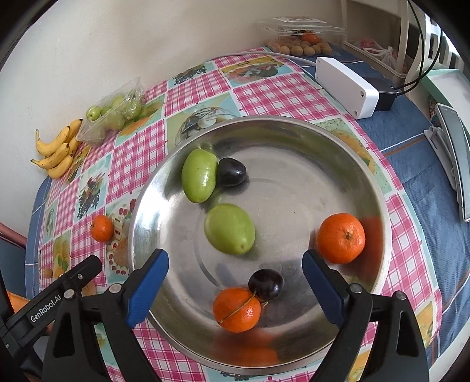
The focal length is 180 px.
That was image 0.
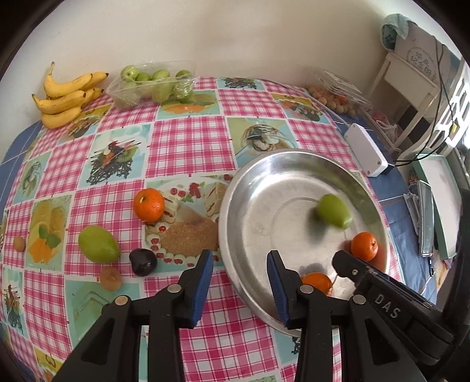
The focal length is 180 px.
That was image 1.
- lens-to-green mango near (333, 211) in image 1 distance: 20 cm
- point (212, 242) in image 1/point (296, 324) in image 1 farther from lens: point (212, 242) in image 1
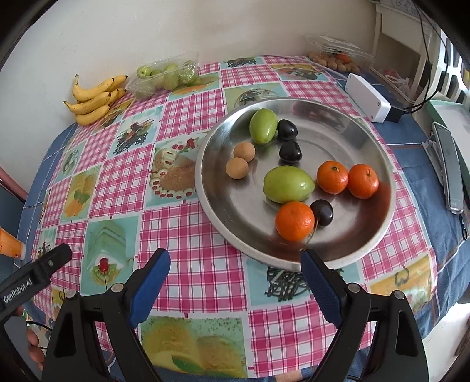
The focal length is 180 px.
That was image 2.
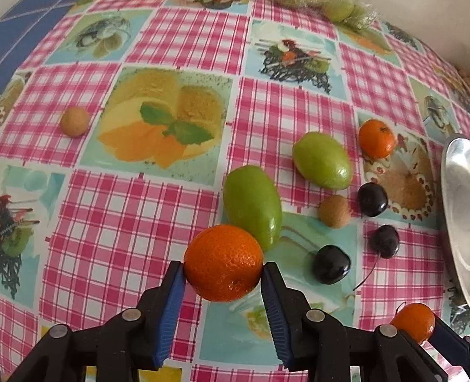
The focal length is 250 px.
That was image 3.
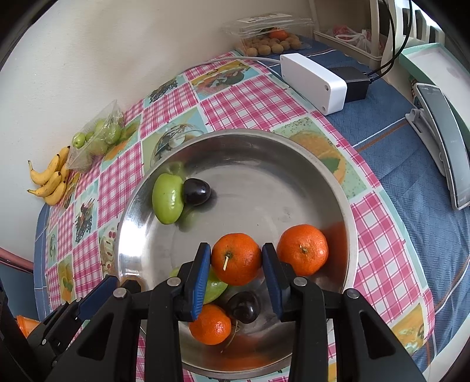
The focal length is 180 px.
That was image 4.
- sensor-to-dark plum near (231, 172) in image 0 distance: 17 cm
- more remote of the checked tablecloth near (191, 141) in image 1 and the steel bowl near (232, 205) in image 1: the checked tablecloth
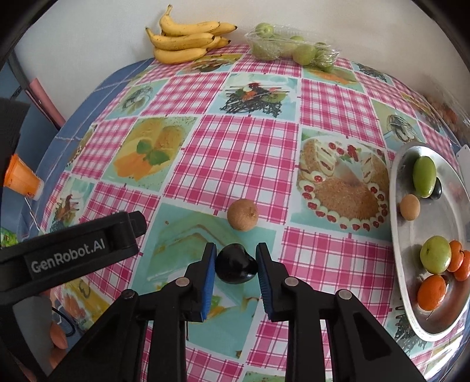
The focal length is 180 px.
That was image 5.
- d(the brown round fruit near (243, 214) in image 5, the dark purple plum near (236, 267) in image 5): 4 cm
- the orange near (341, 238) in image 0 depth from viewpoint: 11 cm
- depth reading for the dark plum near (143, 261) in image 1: 15 cm
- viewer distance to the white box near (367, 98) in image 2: 22 cm
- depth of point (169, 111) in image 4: 28 cm
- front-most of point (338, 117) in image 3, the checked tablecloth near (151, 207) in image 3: the checked tablecloth near (151, 207) in image 3
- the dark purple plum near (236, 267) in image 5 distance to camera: 10 cm
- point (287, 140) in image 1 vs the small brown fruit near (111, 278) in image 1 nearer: the small brown fruit near (111, 278) in image 1
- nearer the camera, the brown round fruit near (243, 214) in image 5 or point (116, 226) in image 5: point (116, 226) in image 5
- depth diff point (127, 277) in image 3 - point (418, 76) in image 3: -14 cm
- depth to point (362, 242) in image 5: 13 cm
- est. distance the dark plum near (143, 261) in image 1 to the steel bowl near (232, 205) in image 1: 10 cm
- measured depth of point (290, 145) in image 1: 28 cm
